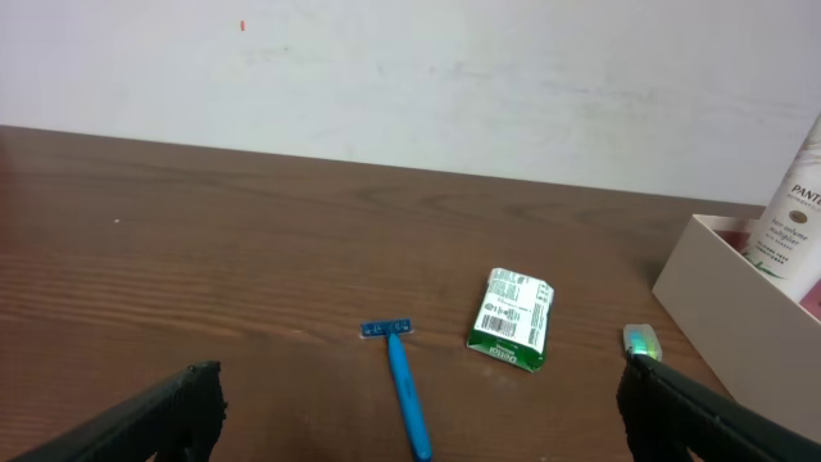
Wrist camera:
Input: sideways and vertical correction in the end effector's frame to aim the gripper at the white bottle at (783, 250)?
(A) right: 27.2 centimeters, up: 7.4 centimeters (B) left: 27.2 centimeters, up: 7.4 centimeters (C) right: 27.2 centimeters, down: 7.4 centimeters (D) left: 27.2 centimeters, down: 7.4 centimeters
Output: C
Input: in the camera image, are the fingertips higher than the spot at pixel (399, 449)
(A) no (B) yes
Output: B
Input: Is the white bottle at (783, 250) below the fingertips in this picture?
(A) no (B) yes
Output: A
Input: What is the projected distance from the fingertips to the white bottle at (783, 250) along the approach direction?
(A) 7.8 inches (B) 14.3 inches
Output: A
